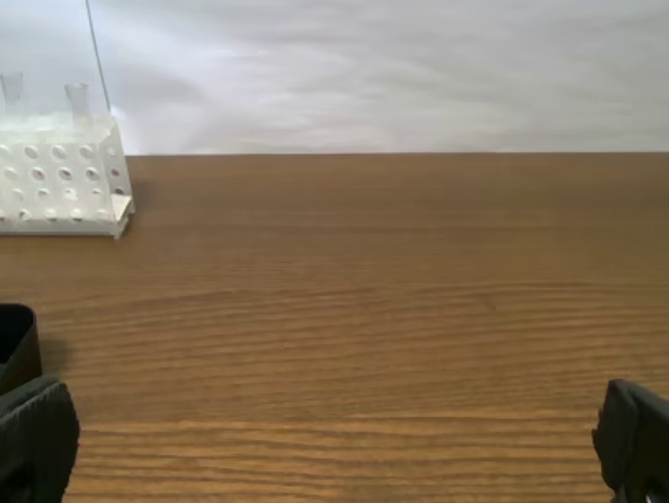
Identify the one closer to the camera: the spot at (301, 270) or the spot at (30, 465).
Answer: Going with the spot at (30, 465).
From the camera's point of view, which is nearer: the spot at (405, 434) or the spot at (281, 247)?
Answer: The spot at (405, 434) sits closer.
Is the spot at (52, 262) less than 1000 millimetres from the camera? Yes or no?
Answer: yes
Work out how far the spot at (322, 37) is from the camera's viewpoint.
Answer: Approximately 560 millimetres.
What's the camera depth reading for the spot at (645, 197)?
Answer: The depth is 556 millimetres.
